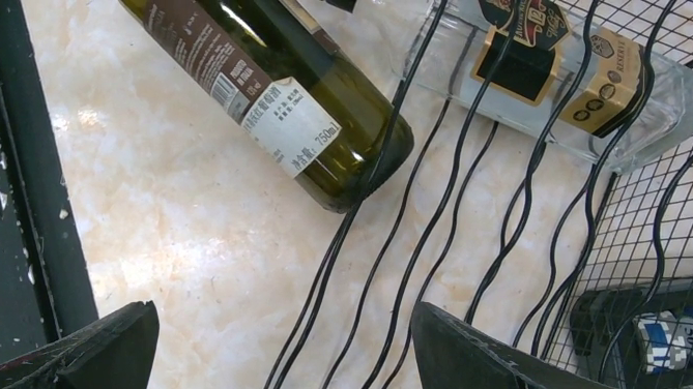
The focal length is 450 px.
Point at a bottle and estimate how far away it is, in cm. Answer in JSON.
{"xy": [254, 49], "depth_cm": 24.0}
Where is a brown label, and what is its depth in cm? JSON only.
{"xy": [183, 28], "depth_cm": 24.4}
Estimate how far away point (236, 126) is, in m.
0.36
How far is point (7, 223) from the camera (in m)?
0.35
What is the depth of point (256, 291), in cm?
34.9
